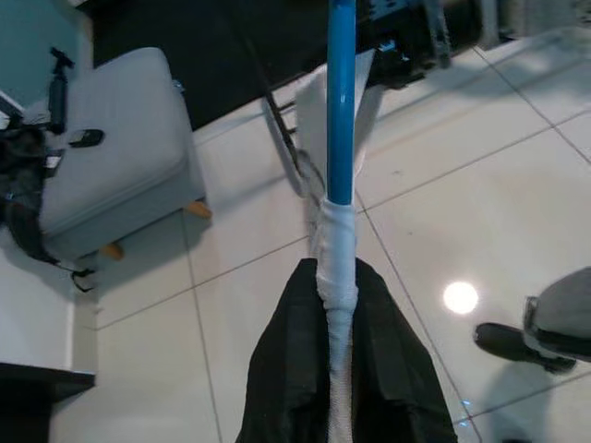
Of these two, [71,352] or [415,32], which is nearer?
[415,32]

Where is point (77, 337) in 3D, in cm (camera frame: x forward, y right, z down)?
(102.0, -61.3, 32.8)

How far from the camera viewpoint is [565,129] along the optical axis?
1.006 meters

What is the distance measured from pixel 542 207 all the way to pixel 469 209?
0.551ft

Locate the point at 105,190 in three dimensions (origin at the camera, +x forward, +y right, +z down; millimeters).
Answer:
(877, -458, -65)

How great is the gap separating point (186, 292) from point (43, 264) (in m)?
0.392

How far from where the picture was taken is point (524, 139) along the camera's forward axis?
102.7 cm

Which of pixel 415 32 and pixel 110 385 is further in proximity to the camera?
pixel 110 385

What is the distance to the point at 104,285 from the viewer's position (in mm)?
1178

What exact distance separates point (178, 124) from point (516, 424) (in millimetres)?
1009

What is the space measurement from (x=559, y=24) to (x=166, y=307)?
107.0 cm

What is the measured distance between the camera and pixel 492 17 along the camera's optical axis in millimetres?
233

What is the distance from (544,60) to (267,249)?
1001 mm

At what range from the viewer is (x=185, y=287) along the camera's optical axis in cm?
108.8

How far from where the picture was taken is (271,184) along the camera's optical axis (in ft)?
3.876

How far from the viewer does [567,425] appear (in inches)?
29.04

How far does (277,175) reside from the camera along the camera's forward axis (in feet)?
3.903

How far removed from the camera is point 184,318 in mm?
1040

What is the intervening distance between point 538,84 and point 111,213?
124.2cm

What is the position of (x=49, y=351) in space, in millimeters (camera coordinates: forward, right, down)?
(934, -630, 335)

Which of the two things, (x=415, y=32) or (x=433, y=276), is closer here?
(x=415, y=32)
